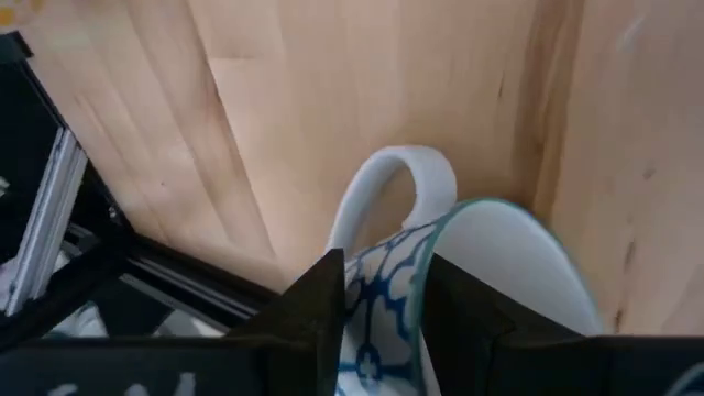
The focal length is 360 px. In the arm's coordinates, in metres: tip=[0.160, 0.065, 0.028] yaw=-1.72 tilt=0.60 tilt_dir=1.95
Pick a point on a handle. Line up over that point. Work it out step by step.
Handle: pixel (396, 177)
Spot straight below the gripper: (434, 188)
Error right in the image ≈ -0.015 m
Error up in the image ≈ 0.001 m
Image right, in the arm's axes = (cos(yaw), sin(yaw)) = (cos(-1.72), sin(-1.72)) = (-0.149, -0.989)
Image up, in the arm's axes = (-sin(yaw), cos(yaw)) = (0.989, -0.149)
Move = error right × image right + error up × image up = -0.015 × (-0.149, -0.989) + 0.001 × (0.989, -0.149) = (0.003, 0.015) m
Target = tip + move = (0.160, 0.065) + (0.003, 0.015) = (0.163, 0.080) m
Length of the move = √(0.003² + 0.015²) = 0.015 m
Lined up to begin with (within 0.02 m)? 0.015 < 0.02, so yes
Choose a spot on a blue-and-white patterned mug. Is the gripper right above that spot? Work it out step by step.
Blue-and-white patterned mug: pixel (506, 248)
Spot straight below the gripper: (434, 188)
Error right in the image ≈ 0.032 m
Error up in the image ≈ -0.004 m
Image right, in the arm's axes = (cos(yaw), sin(yaw)) = (cos(-1.72), sin(-1.72)) = (-0.149, -0.989)
Image up, in the arm's axes = (-sin(yaw), cos(yaw)) = (0.989, -0.149)
Move = error right × image right + error up × image up = 0.032 × (-0.149, -0.989) + (-0.004) × (0.989, -0.149) = (-0.009, -0.031) m
Target = tip + move = (0.160, 0.065) + (-0.009, -0.031) = (0.151, 0.034) m
Length of the move = √((-0.009)² + (-0.031)²) = 0.032 m
Lined up (within 0.02 m)? 0.032 ≥ 0.02, so no
